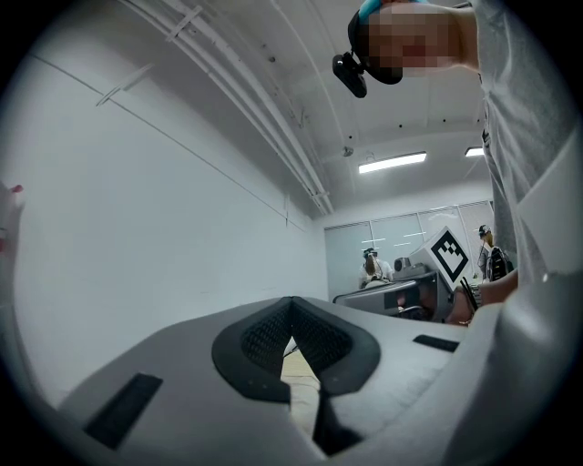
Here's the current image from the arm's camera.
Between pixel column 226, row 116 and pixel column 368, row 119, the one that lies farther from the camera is pixel column 368, row 119.
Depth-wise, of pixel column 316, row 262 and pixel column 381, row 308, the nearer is pixel column 381, row 308.
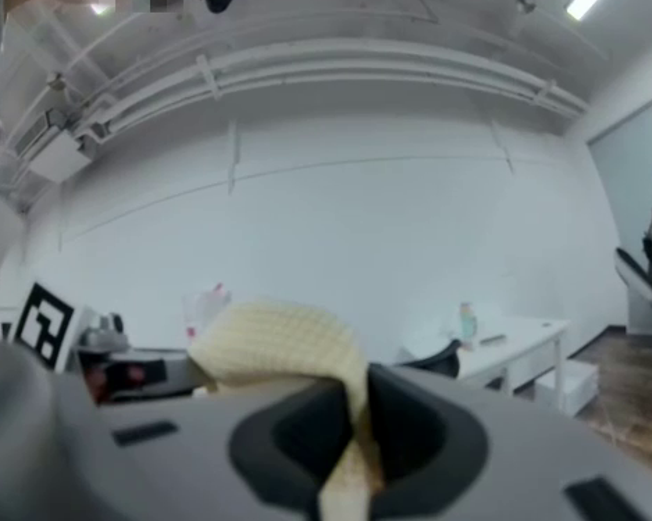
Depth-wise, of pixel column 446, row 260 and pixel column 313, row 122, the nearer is pixel column 446, row 260.
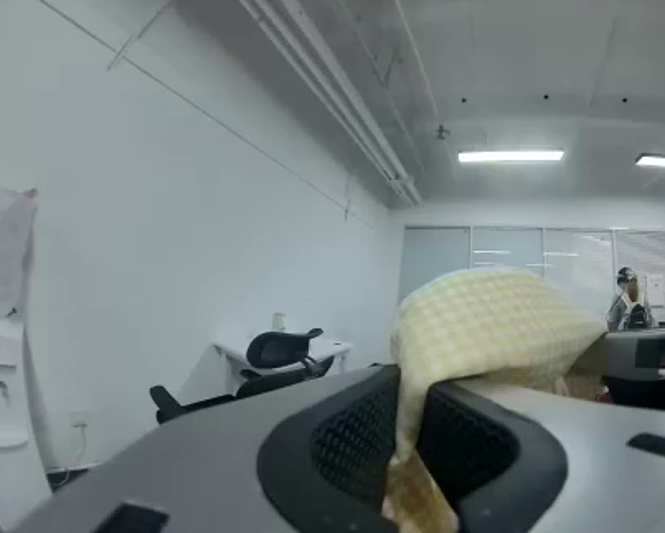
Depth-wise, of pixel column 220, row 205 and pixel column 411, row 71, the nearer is pixel column 220, row 205.
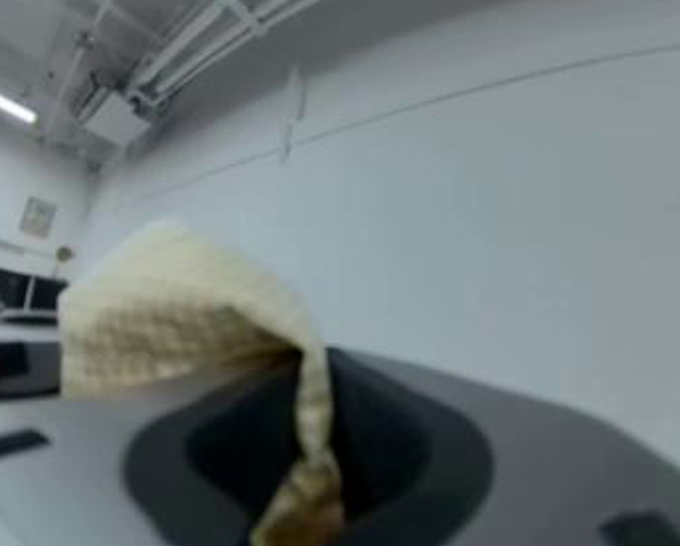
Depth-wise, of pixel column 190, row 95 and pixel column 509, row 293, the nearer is pixel column 509, row 293.
